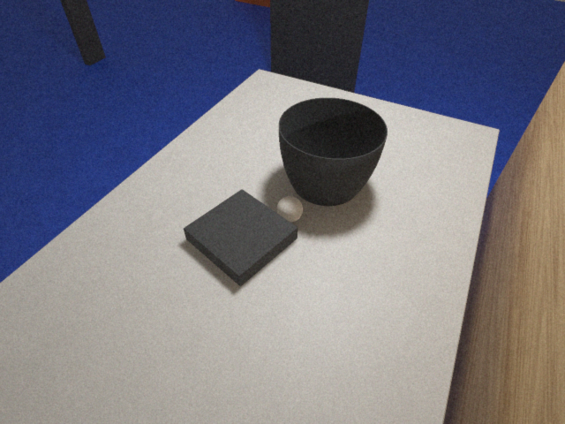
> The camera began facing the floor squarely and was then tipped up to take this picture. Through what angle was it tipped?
43°
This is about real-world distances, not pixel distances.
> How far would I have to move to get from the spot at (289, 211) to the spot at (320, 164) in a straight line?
122 mm
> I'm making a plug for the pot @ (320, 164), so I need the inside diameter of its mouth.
226 mm
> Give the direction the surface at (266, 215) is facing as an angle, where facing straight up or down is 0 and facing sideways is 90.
0°
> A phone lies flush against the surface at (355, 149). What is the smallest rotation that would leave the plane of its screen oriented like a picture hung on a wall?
17°
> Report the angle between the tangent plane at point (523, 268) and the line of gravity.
0°
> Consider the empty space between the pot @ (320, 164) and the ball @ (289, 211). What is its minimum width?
24 mm
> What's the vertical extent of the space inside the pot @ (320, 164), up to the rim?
155 mm
